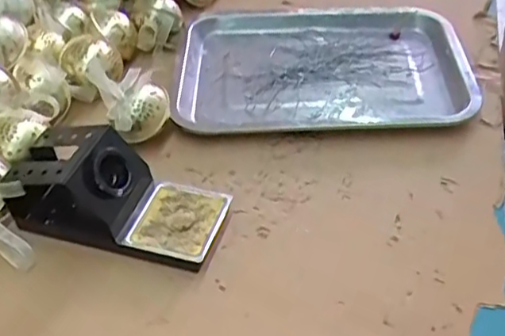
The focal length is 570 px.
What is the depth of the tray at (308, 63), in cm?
61.8
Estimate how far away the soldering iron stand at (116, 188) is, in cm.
45.4
